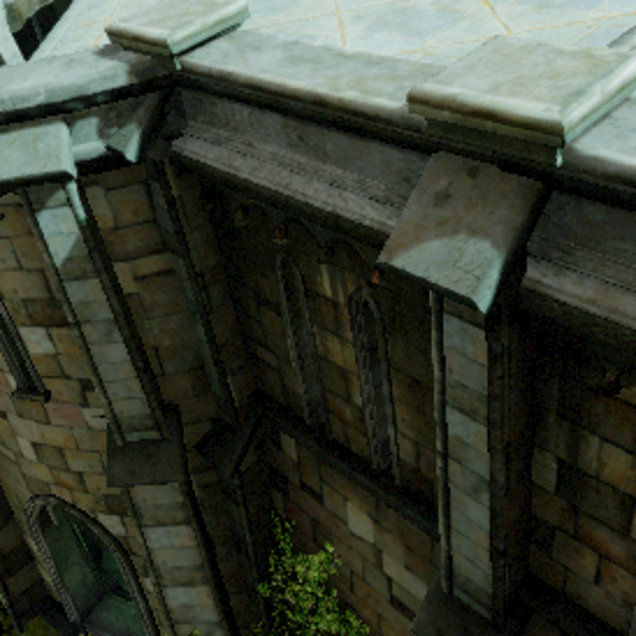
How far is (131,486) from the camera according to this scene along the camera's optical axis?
924 centimetres

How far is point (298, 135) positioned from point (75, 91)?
2091 millimetres

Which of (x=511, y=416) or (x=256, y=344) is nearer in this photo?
(x=511, y=416)

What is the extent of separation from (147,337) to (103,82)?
3.32 m

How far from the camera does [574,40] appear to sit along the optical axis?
5508mm

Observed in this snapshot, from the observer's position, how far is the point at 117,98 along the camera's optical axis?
6380 mm

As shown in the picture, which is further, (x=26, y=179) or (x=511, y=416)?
(x=26, y=179)

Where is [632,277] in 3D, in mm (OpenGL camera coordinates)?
(1710, 246, -4413)

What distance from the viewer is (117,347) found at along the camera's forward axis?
8254mm

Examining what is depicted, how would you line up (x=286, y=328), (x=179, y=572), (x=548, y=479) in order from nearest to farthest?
(x=548, y=479)
(x=286, y=328)
(x=179, y=572)

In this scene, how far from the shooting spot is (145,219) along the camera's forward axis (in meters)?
7.60

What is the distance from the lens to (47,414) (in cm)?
966

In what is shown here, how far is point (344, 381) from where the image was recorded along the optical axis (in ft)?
25.3

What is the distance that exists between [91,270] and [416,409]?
354 cm

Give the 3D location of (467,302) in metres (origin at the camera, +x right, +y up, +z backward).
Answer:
(0.82, 0.10, -4.42)

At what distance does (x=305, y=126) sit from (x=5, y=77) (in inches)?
119

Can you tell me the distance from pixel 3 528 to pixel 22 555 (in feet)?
2.82

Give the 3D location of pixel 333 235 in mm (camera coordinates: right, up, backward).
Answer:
(95, 711, -6310)

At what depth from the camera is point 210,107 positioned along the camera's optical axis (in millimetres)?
6433

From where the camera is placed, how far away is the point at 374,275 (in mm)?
6167

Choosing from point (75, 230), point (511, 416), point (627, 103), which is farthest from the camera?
point (75, 230)

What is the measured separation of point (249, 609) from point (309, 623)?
1.45 m

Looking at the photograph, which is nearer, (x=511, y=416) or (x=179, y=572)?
(x=511, y=416)
